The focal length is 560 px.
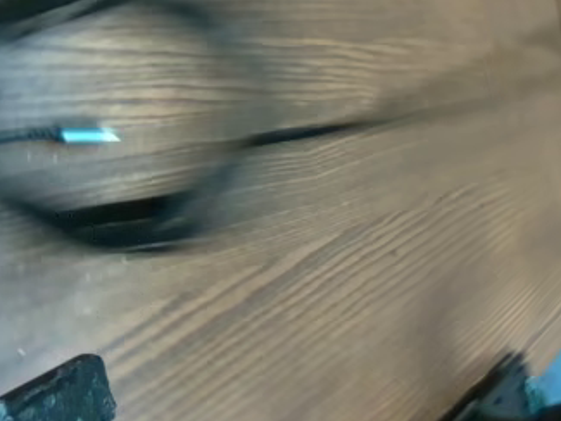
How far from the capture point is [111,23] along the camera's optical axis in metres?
0.359

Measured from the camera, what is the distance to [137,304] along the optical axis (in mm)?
351

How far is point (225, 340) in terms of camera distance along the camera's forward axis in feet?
1.268

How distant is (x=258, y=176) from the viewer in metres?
0.418

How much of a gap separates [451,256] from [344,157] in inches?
7.07

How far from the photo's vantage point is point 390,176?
0.520 meters

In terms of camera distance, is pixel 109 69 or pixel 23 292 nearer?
pixel 23 292

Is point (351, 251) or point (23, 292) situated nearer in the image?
point (23, 292)

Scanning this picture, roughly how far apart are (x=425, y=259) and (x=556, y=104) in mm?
440

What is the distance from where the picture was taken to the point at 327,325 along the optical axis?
44.6cm

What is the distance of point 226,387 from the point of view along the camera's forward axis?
1.259ft

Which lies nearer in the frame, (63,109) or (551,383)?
(63,109)

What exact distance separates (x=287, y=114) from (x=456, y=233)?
0.815 ft

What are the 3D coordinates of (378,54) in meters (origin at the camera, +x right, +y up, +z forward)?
(0.095, 0.151, 0.529)

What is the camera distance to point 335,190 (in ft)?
1.538

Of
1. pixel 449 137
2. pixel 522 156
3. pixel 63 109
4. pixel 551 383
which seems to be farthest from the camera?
pixel 551 383

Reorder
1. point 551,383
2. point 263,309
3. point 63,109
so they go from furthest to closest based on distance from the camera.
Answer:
point 551,383 > point 263,309 > point 63,109

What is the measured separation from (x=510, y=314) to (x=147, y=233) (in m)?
0.460

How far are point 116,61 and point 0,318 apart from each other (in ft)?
0.520

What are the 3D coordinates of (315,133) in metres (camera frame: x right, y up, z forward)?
(0.029, 0.063, 0.461)

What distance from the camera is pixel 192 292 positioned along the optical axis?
14.74 inches

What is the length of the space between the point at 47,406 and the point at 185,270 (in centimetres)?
29.0

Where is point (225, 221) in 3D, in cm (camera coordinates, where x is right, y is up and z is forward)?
(-3.6, -0.7, 39.6)
